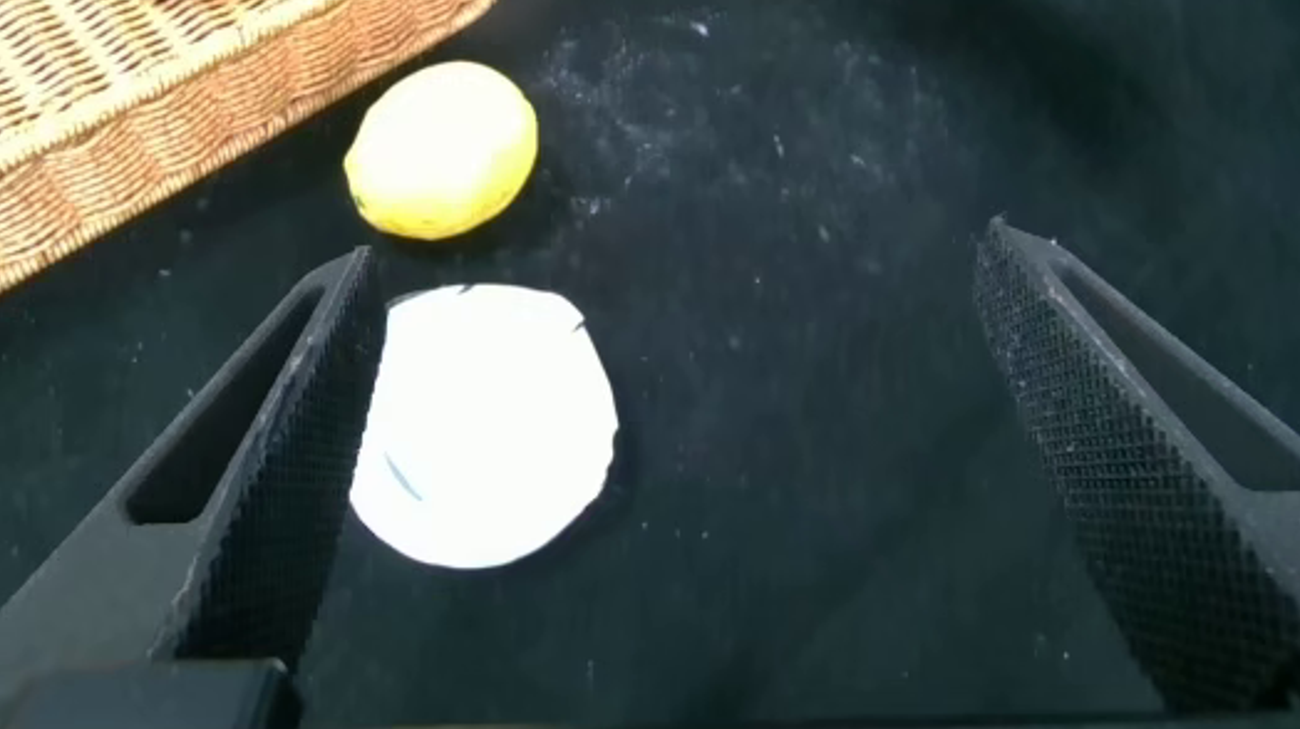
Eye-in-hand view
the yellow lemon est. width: 8.0 cm
